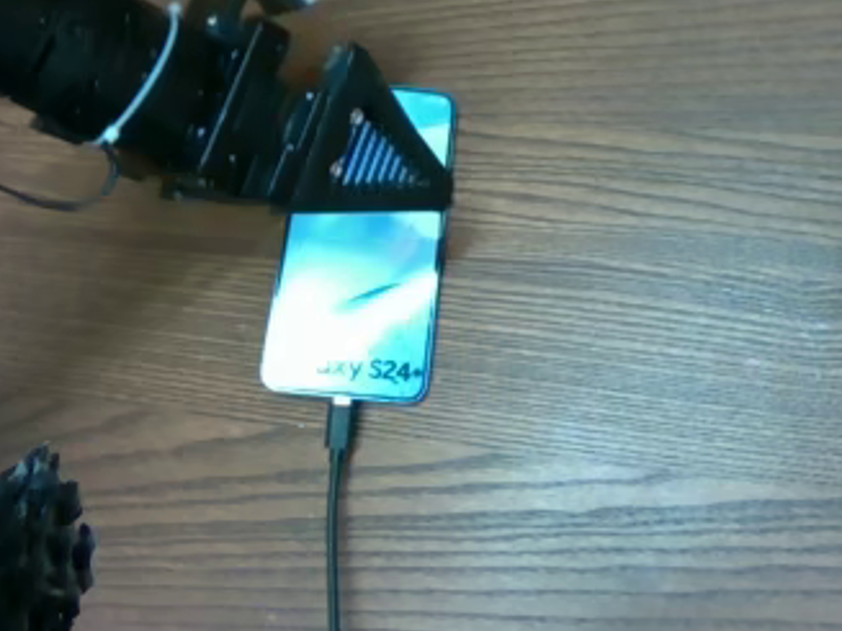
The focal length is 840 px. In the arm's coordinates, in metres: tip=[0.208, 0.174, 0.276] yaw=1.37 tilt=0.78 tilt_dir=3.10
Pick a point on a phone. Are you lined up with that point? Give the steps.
Phone: at (361, 271)
Where the gripper would land, going straight down: (606, 503)
Error right in the picture: about -0.114 m
Error up in the picture: about 0.105 m
Picture right, in the arm's axes = (cos(yaw), sin(yaw)) = (cos(1.37), sin(1.37)) = (0.199, 0.980)
Picture up, in the arm's axes = (-sin(yaw), cos(yaw)) = (-0.980, 0.199)
Move = error right * picture right + error up * picture up = -0.114 * (0.199, 0.980) + 0.105 * (-0.980, 0.199) = (-0.126, -0.091) m
Target = tip + move = (0.208, 0.174) + (-0.126, -0.091) = (0.082, 0.083) m
Length of the move = sqrt((-0.126)^2 + (-0.091)^2) = 0.155 m
Lined up (within 0.02 m)? 0.155 >= 0.02, so no
